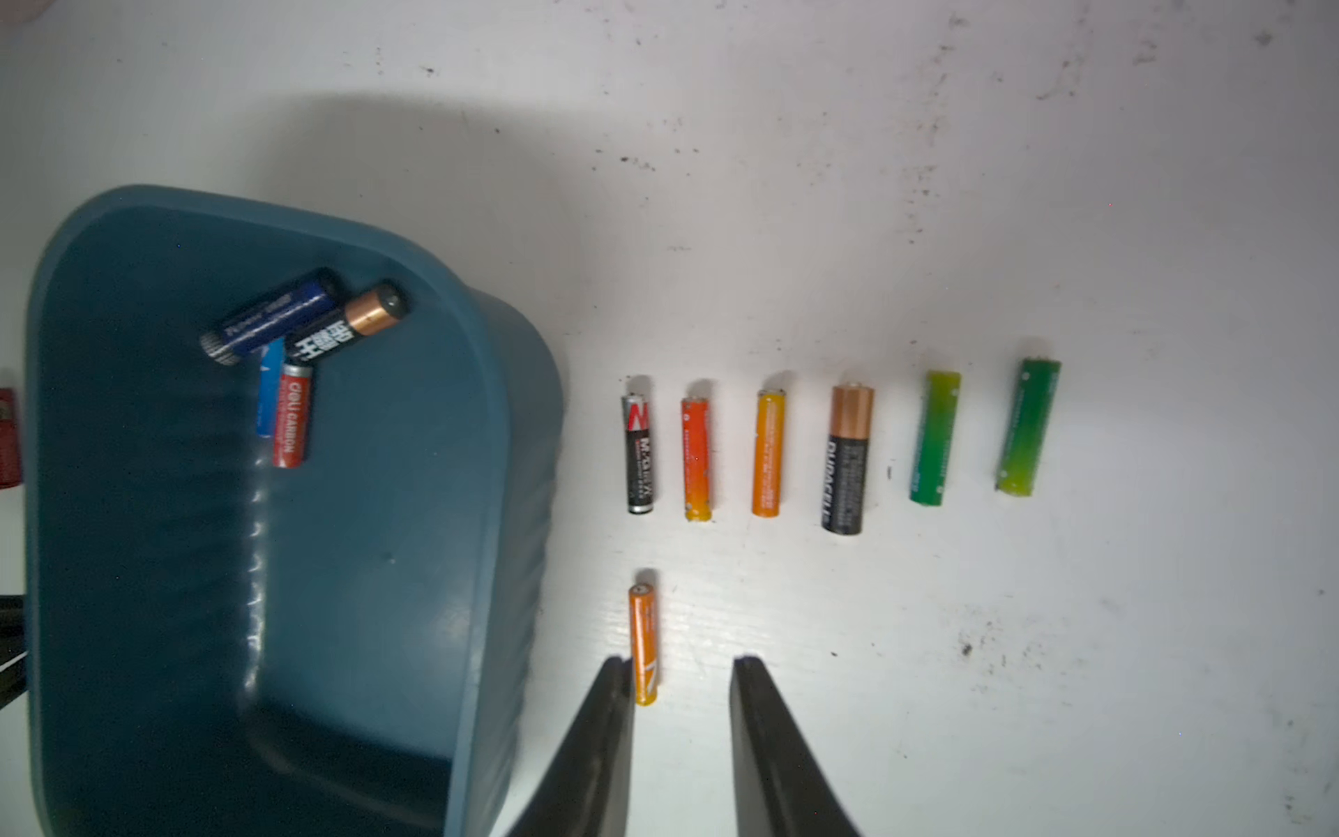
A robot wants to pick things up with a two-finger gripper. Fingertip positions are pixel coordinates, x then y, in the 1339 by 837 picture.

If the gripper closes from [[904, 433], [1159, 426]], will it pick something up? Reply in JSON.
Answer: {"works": false, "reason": "blocked"}

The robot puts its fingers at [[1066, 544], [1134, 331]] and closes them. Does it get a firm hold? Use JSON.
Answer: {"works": false, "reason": "misses"}

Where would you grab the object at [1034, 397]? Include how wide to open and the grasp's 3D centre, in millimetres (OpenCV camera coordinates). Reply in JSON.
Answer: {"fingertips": [[988, 552], [1060, 292]], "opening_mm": 84, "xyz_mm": [120, 3, 158]}

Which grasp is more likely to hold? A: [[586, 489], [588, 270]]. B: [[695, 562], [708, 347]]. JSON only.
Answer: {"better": "B", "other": "misses"}

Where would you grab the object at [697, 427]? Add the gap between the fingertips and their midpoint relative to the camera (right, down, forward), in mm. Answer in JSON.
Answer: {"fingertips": [[699, 364], [702, 546]], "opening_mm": 64, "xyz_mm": [12, 14, 177]}

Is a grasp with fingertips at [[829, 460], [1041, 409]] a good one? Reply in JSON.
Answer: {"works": false, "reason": "blocked"}

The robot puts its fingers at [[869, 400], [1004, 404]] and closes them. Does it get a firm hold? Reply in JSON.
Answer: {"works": false, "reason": "blocked"}

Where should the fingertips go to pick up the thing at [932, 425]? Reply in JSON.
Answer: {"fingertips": [[910, 530], [951, 338]]}

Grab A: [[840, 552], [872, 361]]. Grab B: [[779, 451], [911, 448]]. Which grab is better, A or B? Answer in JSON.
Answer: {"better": "A", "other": "blocked"}

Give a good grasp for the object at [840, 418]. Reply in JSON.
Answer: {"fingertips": [[817, 548], [870, 358]]}

